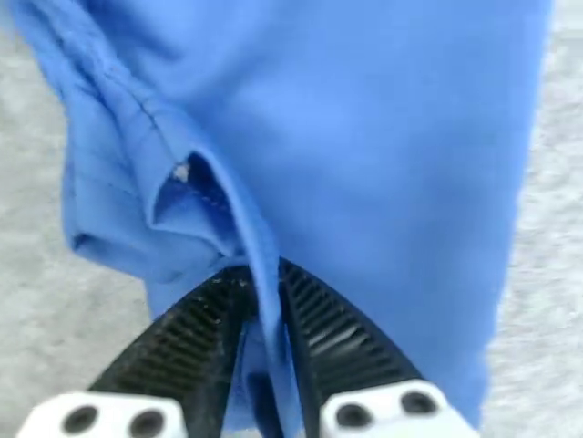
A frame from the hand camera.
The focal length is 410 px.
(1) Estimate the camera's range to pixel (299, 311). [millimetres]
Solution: 104
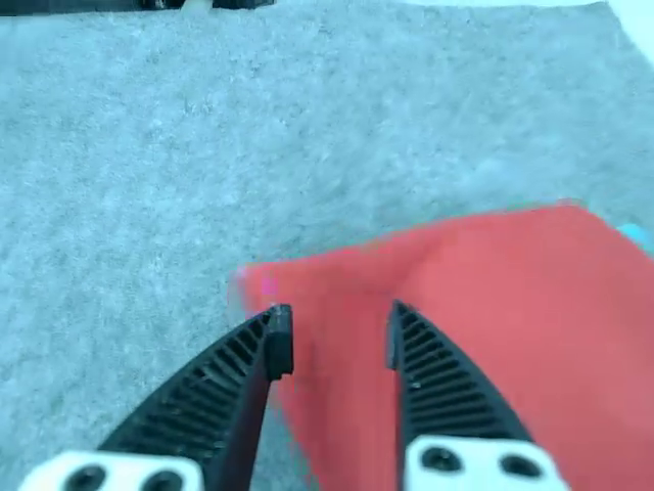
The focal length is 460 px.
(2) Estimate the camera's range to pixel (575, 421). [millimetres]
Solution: 161
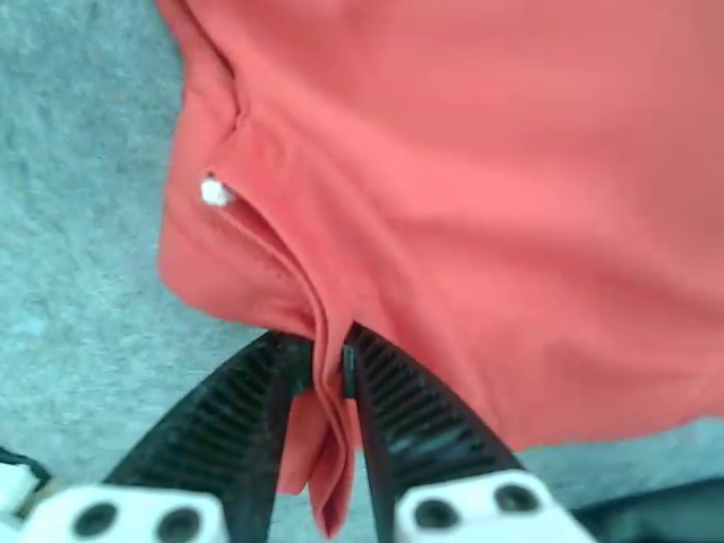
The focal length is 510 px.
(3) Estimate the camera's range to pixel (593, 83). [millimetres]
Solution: 135
